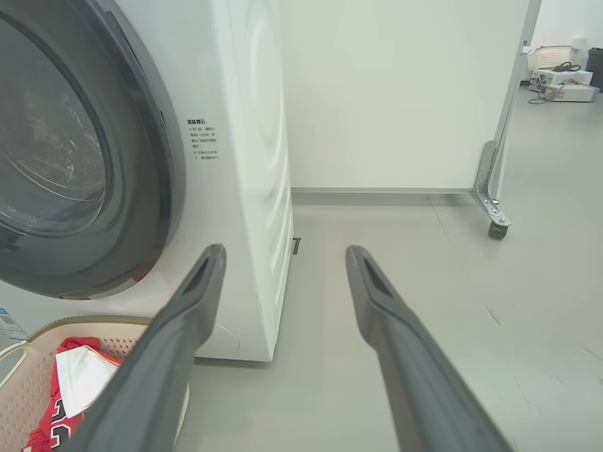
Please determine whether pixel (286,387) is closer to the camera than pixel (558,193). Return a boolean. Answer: true
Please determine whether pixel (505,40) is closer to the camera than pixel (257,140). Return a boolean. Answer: false
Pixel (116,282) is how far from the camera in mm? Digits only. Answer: 404
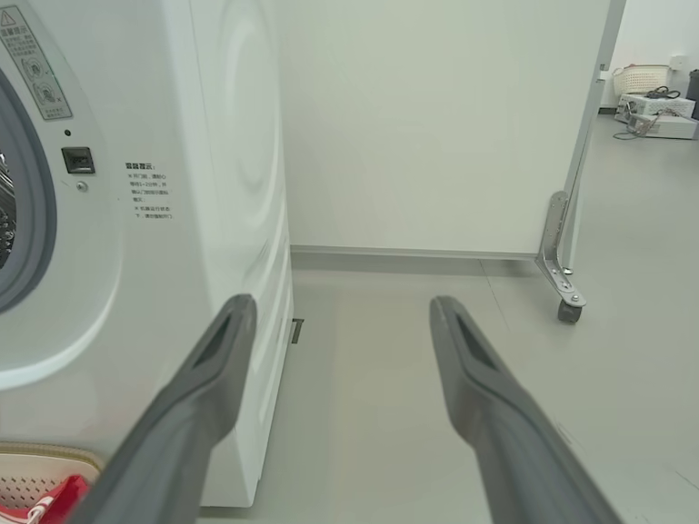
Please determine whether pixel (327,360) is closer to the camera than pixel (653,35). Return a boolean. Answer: true
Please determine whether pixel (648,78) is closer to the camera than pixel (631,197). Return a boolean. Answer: false
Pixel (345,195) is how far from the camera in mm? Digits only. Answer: 1002
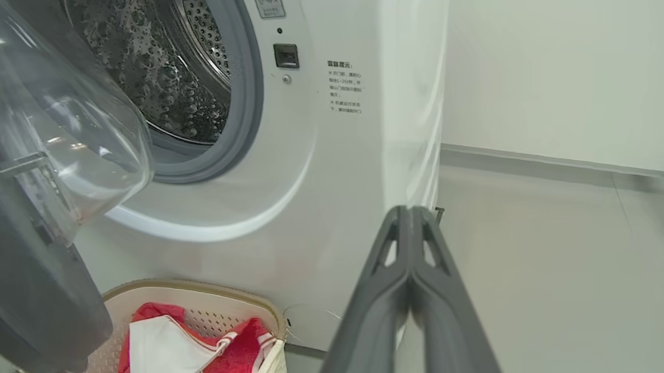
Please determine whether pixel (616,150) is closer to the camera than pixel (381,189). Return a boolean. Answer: false
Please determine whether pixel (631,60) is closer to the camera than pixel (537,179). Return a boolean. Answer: true
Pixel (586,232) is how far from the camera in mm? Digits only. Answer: 774
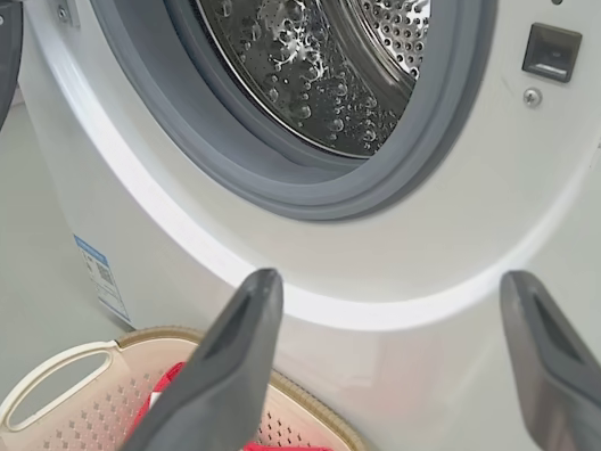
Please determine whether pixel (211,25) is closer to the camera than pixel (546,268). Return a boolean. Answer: false
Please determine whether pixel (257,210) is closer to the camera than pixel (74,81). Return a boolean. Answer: true
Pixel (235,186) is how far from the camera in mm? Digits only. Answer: 432
